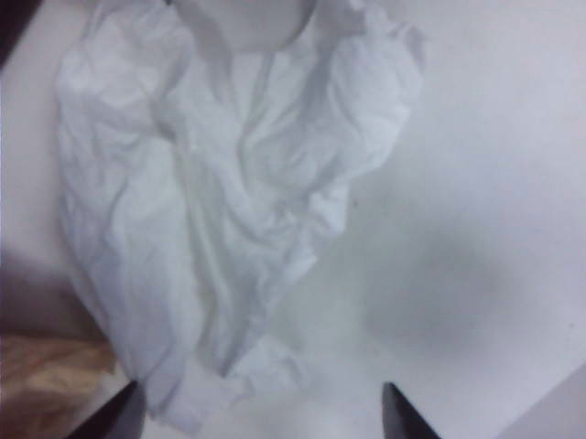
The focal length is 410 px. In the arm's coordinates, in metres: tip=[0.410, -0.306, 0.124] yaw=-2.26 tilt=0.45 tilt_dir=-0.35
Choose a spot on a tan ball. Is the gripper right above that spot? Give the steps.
Tan ball: at (45, 375)
Spot straight below the gripper: (282, 345)
Gap right in the image ≈ -0.069 m
Gap up in the image ≈ -0.011 m
Image right, in the arm's axes = (cos(yaw), sin(yaw)) = (cos(-2.26), sin(-2.26)) = (-0.636, -0.772)
Image up, in the arm's axes = (-sin(yaw), cos(yaw)) = (0.772, -0.636)
Move = gap right × image right + gap up × image up = -0.069 × (-0.636, -0.772) + (-0.011) × (0.772, -0.636) = (0.035, 0.060) m
Goal = tip + move = (0.410, -0.306) + (0.035, 0.060) = (0.445, -0.246) m
Distance to move = √(0.035² + 0.060²) = 0.069 m
Lined up (within 0.02 m)? 0.069 ≥ 0.02, so no
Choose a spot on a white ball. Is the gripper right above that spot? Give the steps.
White ball: at (228, 200)
Spot straight below the gripper: (282, 345)
Gap right in the image ≈ -0.014 m
Gap up in the image ≈ 0.041 m
Image right, in the arm's axes = (cos(yaw), sin(yaw)) = (cos(-2.26), sin(-2.26)) = (-0.636, -0.772)
Image up, in the arm's axes = (-sin(yaw), cos(yaw)) = (0.772, -0.636)
Move = gap right × image right + gap up × image up = -0.014 × (-0.636, -0.772) + 0.041 × (0.772, -0.636) = (0.041, -0.015) m
Goal = tip + move = (0.410, -0.306) + (0.041, -0.015) = (0.451, -0.321) m
Distance to move = √(0.041² + (-0.015)²) = 0.044 m
Lined up (within 0.02 m)? 0.044 ≥ 0.02, so no
